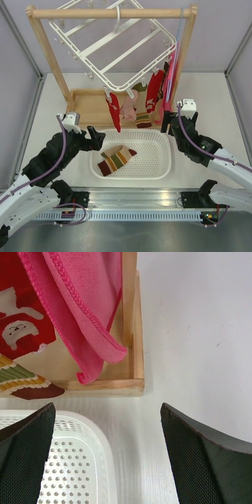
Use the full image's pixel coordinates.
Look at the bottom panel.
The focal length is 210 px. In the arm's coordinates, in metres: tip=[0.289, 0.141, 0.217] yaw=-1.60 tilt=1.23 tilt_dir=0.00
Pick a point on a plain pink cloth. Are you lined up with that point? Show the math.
Plain pink cloth: at (84, 310)
Where the gripper would land if lowered vertically: (118, 434)
Error right in the picture ≈ -0.014 m
Error up in the picture ≈ 0.070 m
Picture right, in the arm's axes = (cos(yaw), sin(yaw)) = (cos(-1.60), sin(-1.60)) = (-0.029, -1.000)
Picture up, in the arm's axes = (-sin(yaw), cos(yaw)) = (1.000, -0.029)
Move = error right × picture right + error up × picture up = -0.014 × (-0.029, -1.000) + 0.070 × (1.000, -0.029) = (0.070, 0.012) m
Goal = tip + move = (0.289, 0.141) + (0.070, 0.012) = (0.359, 0.153) m
Distance to move = √(0.070² + 0.012²) = 0.071 m
Lined up (within 0.02 m)? 0.071 ≥ 0.02, so no
